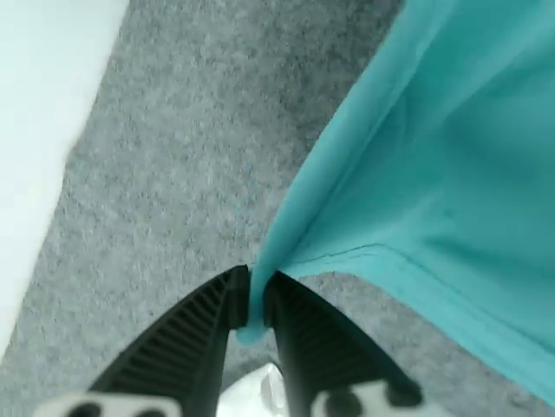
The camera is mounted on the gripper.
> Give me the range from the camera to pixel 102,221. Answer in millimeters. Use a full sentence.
Pixel 102,221 appears at a camera distance of 255 millimeters.
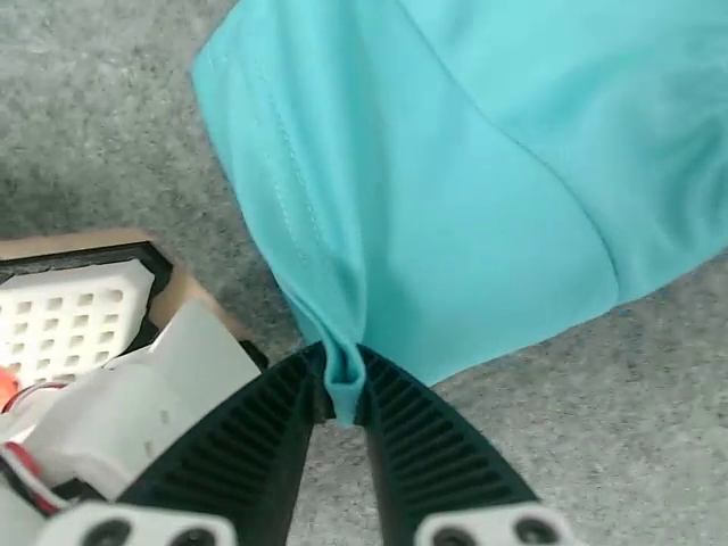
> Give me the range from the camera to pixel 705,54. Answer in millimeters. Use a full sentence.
Pixel 705,54 appears at a camera distance of 159 millimeters.
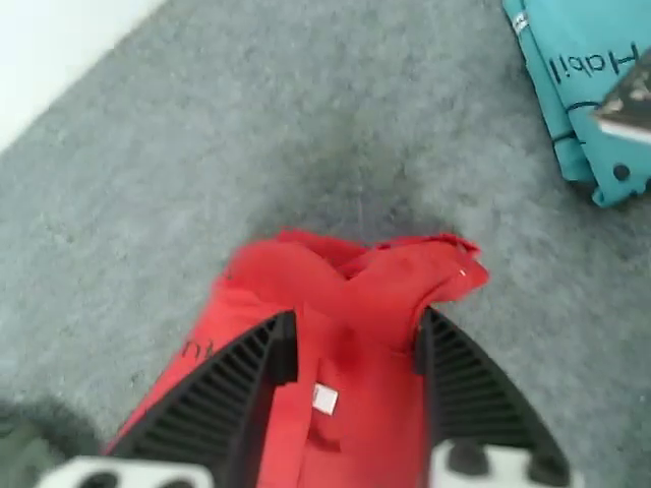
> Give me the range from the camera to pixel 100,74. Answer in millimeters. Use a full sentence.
Pixel 100,74 appears at a camera distance of 297 millimeters.
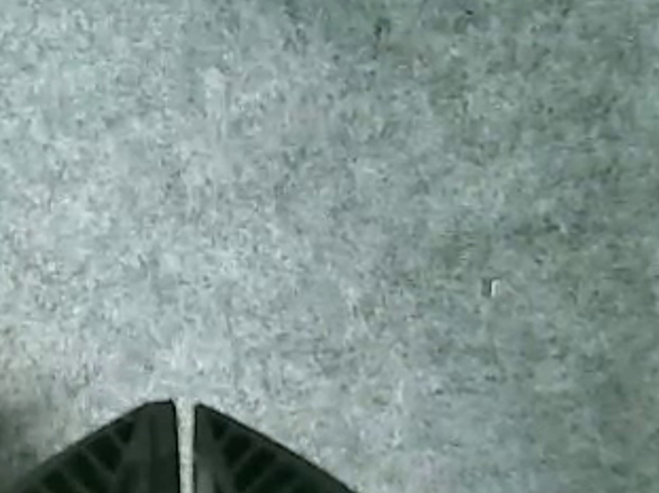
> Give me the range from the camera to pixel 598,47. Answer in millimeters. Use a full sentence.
Pixel 598,47 appears at a camera distance of 190 millimeters.
